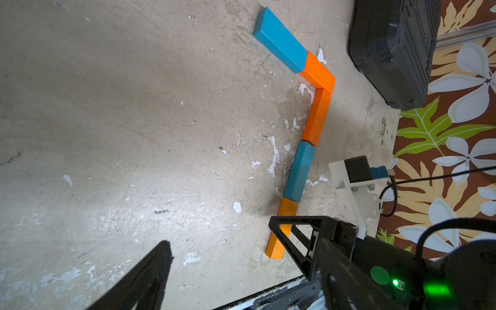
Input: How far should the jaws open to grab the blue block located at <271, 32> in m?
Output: 0.035 m
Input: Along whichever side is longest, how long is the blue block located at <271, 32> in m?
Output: 0.091 m
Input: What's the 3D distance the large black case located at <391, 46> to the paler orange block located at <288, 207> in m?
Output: 0.319 m
